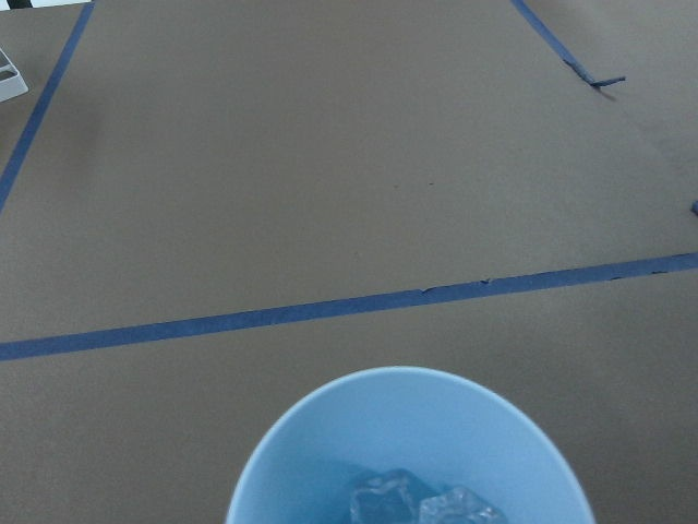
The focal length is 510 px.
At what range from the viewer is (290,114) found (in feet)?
1.165

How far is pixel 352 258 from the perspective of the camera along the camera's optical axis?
26.9cm

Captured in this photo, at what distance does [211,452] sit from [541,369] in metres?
0.145

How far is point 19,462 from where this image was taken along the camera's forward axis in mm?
203

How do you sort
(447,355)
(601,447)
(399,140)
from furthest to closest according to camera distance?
1. (399,140)
2. (447,355)
3. (601,447)

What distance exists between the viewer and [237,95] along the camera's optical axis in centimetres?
37.2

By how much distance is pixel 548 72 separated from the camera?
1.261 feet

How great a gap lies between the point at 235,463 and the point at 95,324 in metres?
0.102

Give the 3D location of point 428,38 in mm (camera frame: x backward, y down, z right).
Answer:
(-422, -188, 66)

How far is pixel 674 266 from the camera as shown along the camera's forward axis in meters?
0.260

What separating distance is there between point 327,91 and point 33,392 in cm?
26.8

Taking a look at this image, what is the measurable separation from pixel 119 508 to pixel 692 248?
0.978 ft

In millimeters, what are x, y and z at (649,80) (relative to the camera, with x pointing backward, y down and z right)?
(-375, -137, 223)

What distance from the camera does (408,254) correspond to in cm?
27.0

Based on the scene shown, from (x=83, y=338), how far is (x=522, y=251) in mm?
224

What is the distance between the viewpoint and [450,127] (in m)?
0.342

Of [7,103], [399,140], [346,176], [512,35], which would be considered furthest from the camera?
[512,35]

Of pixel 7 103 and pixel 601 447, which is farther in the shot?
pixel 7 103

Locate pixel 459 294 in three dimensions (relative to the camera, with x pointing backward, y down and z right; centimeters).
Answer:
(-25.2, 1.5, 5.5)

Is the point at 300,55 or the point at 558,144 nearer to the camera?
the point at 558,144

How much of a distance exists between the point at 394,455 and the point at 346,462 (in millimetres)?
17

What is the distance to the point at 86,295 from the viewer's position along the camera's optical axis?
0.257 metres

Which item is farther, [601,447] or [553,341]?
[553,341]
